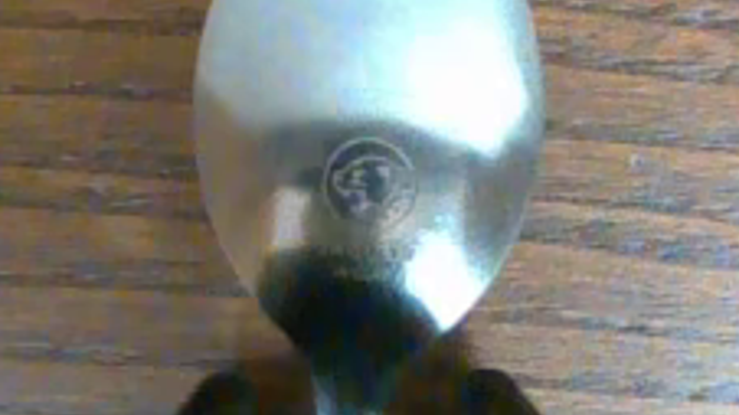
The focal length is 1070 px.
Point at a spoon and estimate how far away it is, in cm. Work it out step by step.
Pixel: (367, 60)
Edge pixels: (220, 236), (515, 236)
Size in the image = 515 - 220 = 295 px
True size ≈ 2.5 cm
Distance from the camera = focal length * true size / size in the image = 1070 * 2.5 / 295 = 9.1 cm
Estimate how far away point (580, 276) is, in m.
0.098
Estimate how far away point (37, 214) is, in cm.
9.8
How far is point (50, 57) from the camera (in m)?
0.096
